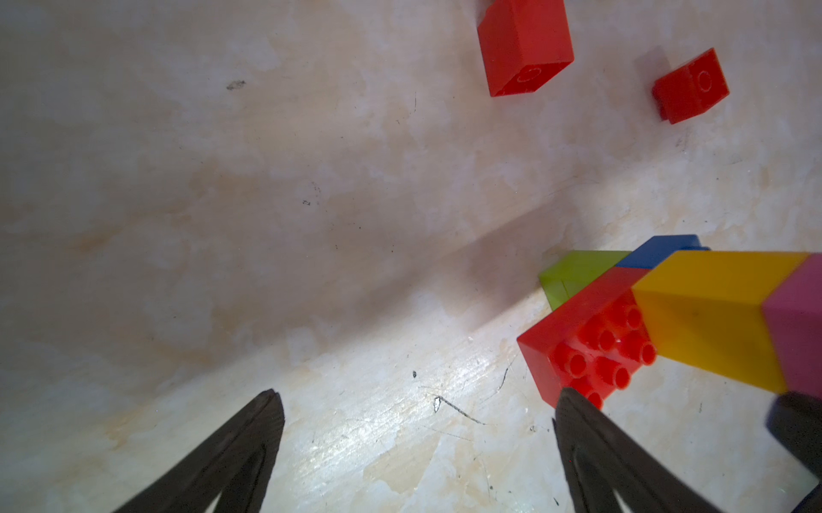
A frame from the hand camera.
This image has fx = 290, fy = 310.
Would the green brick at (580,266) appear on the left or right if this photo were shown unmirrored?
Answer:
right
Suppose the photo fades out column by column, beginning on the right. Is the green brick at (580,266) gone before the middle of the picture?
Answer:
yes
Gripper yanks the yellow brick at (700,296) sideways, camera view: which way does it go, left or right?
Answer:
left
